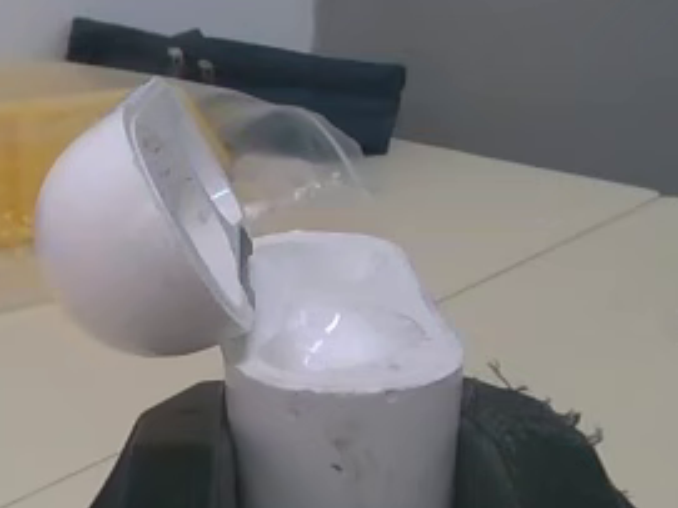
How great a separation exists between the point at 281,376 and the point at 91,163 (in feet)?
0.08

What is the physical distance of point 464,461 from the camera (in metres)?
0.08

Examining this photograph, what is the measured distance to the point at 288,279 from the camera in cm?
8.7

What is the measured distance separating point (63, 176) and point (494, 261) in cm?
45.6

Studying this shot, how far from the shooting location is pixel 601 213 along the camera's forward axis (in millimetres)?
637

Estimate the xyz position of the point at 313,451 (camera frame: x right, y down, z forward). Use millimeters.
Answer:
(-2, 16, 76)

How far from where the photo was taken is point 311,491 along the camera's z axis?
7.7 centimetres

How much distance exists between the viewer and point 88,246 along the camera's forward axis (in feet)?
0.25

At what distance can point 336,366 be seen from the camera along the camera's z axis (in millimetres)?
76

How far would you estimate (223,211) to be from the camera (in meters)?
0.09

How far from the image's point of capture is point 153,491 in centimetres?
7.1

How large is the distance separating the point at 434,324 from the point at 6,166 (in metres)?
0.47

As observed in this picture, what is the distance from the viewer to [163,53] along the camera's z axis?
28.09 inches

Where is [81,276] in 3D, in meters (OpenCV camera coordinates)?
(-0.021, 0.002, 0.078)

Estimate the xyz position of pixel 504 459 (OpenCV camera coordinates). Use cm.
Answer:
(1.3, 1.6, 7.6)
